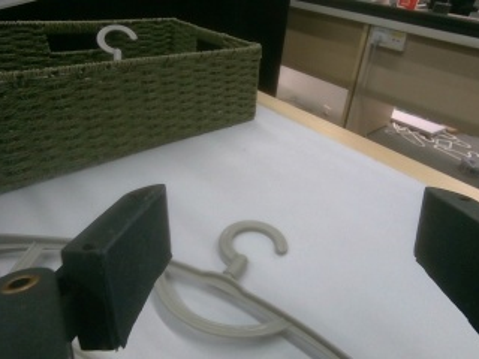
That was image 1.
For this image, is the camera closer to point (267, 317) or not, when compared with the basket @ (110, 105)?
Yes
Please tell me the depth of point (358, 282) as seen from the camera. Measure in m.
0.279 m
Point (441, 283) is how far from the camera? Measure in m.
0.086 m
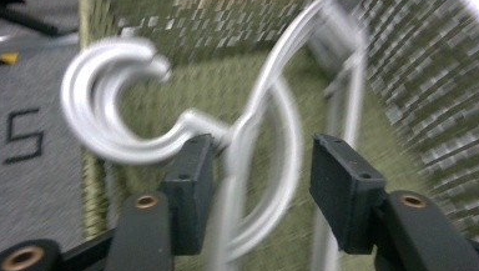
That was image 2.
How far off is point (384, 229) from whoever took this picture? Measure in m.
0.067 m
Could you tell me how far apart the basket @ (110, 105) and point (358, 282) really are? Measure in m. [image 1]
0.327 m
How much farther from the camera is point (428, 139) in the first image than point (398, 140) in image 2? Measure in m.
1.850 m
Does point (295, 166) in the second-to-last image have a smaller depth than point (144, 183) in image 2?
No
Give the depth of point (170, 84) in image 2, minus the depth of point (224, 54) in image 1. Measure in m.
-0.180 m
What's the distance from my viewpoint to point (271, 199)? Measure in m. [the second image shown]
0.177 m
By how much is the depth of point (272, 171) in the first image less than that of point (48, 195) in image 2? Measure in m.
0.382 m
